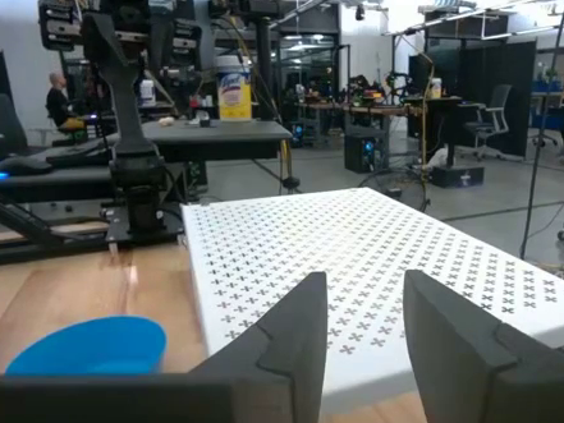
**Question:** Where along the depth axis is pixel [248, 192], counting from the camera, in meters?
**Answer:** 3.552 m

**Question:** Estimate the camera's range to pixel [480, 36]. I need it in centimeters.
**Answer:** 497.3 cm

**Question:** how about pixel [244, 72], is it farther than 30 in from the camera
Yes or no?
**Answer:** Yes

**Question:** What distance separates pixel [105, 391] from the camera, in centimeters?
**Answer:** 3.6 cm

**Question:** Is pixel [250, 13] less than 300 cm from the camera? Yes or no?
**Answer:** Yes

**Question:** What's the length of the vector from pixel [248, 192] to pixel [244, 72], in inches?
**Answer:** 86.2 in

